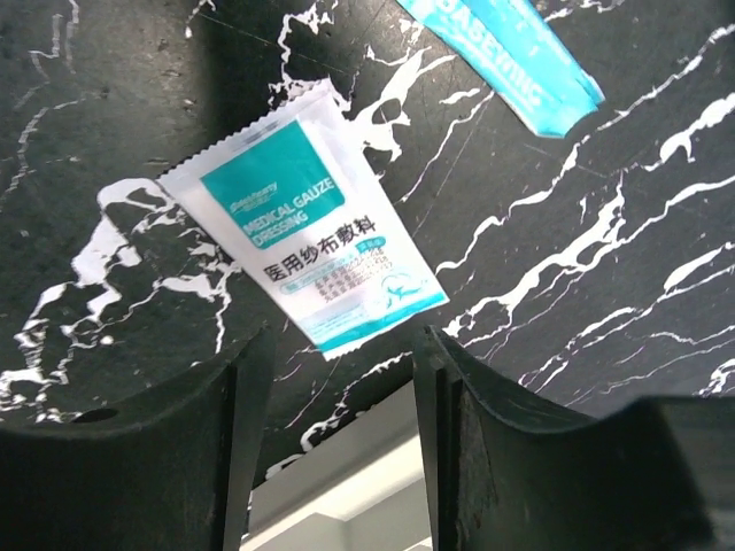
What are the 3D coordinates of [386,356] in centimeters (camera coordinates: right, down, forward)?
(0.8, 3.5, 20.7)

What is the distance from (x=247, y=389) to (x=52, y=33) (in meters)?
0.10

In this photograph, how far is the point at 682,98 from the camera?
5.85 inches

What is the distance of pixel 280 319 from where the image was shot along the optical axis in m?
0.18

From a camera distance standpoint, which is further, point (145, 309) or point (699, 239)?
point (699, 239)

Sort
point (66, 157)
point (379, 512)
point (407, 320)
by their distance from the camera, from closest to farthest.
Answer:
point (66, 157) < point (407, 320) < point (379, 512)

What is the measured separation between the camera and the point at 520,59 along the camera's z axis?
12.9 centimetres

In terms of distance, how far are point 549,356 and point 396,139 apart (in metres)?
0.14

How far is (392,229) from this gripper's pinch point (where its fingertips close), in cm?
4.1

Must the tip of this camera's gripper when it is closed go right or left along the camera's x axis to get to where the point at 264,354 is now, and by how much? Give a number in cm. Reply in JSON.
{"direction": "left", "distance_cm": 2.2}

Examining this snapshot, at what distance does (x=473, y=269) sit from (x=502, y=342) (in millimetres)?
50

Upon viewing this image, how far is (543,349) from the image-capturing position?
0.22 meters

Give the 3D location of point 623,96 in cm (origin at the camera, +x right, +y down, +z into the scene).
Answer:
(8.3, -5.9, 14.5)

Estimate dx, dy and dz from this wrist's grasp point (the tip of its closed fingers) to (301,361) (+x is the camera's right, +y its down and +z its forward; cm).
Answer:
(-2.2, 1.9, 5.1)

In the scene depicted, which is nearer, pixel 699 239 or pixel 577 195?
pixel 577 195

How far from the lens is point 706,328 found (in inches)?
9.09

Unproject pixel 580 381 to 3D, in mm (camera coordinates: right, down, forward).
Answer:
(115, 55, 244)

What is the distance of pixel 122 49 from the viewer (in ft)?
0.38

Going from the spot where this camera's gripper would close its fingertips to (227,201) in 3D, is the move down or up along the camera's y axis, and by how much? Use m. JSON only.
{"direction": "up", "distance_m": 0.042}

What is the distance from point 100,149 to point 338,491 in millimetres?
170

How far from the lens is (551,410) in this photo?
0.07m

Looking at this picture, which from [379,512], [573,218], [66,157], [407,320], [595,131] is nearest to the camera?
[66,157]

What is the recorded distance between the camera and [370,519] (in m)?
0.29

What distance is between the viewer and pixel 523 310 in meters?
0.20

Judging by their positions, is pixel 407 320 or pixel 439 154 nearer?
pixel 439 154

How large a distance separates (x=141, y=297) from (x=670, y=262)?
0.717 ft

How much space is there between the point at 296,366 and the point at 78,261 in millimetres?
95
